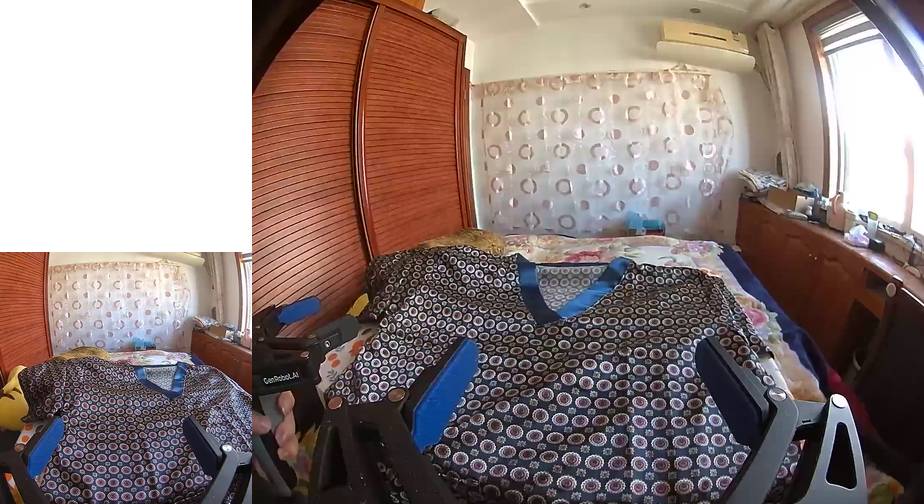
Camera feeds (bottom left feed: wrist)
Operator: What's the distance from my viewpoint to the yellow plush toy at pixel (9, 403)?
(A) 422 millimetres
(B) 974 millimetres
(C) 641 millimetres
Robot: A
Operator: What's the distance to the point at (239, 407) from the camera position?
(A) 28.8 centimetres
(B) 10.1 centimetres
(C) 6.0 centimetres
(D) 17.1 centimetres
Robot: A
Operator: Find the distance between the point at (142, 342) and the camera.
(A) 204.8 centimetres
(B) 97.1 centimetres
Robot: A
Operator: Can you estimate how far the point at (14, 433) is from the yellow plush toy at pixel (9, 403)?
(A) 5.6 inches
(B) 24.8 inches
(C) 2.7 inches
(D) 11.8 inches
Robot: A
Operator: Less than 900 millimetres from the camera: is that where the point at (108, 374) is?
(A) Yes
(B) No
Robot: A
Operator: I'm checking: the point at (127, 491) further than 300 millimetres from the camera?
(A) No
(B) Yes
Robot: A
